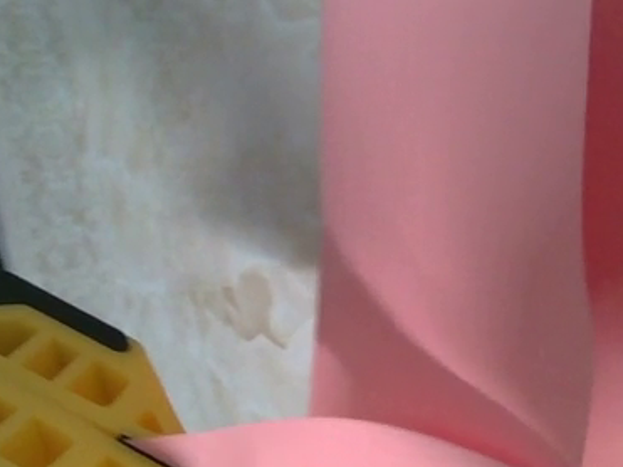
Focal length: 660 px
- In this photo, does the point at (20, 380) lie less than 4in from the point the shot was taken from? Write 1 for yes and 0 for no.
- 0
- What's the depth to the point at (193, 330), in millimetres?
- 291mm.
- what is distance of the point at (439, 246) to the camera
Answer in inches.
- 6in.
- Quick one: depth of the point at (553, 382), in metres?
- 0.13m.
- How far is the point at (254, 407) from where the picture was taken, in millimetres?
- 253mm.
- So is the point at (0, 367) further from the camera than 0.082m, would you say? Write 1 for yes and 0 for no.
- 1
